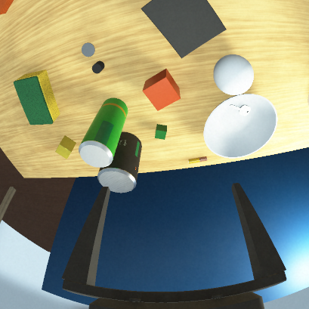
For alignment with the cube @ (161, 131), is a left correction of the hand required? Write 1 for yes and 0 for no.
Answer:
1
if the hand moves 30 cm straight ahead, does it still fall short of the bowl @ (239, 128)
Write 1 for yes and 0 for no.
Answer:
0
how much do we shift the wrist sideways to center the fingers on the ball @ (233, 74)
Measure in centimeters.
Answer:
9.6 cm right.
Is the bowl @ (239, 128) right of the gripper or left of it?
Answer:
Right.
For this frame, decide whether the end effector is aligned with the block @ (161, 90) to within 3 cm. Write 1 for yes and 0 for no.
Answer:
1
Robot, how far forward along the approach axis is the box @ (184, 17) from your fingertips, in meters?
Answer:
About 0.180 m.
